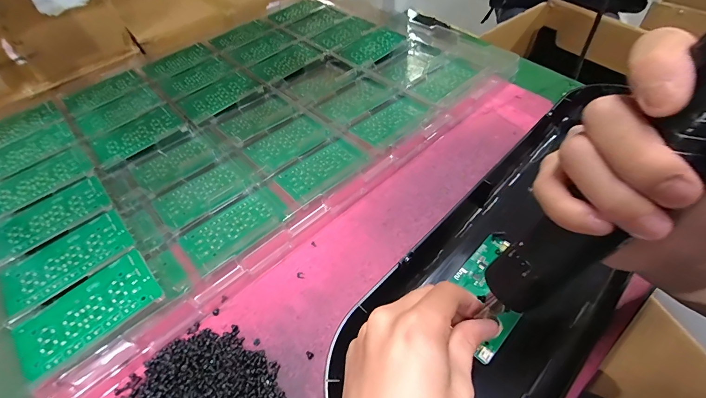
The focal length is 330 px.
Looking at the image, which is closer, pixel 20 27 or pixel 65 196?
pixel 65 196

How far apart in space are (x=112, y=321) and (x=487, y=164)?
0.40 m

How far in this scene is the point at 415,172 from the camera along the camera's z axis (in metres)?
0.40

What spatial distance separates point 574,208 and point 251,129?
38.7 cm

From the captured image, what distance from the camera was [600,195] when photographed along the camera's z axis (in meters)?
0.14

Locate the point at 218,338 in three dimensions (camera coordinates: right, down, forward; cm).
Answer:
(-11.5, 11.9, 28.4)

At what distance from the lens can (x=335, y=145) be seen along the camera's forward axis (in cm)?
41.0

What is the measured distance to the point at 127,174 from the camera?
402 millimetres

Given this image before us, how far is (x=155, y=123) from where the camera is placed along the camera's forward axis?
44.0 cm

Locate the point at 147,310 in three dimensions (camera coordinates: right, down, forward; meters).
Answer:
(-0.174, 0.095, 0.283)

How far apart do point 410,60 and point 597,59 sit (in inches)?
39.48

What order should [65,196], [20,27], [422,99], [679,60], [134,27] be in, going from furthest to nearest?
[134,27] > [20,27] > [422,99] > [65,196] > [679,60]

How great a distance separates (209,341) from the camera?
11.12 inches

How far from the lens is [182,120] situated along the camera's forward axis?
17.48 inches

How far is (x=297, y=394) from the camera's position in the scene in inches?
10.21

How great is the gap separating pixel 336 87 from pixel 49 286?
383 millimetres

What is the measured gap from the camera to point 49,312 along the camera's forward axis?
0.926ft

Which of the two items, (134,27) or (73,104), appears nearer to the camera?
(73,104)

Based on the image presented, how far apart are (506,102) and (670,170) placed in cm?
37.4

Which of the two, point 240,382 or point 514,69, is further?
point 514,69

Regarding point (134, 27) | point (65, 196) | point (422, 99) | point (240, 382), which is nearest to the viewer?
point (240, 382)

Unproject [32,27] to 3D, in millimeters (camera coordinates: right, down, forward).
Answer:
(-705, -377, 737)

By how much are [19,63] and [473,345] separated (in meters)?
1.06
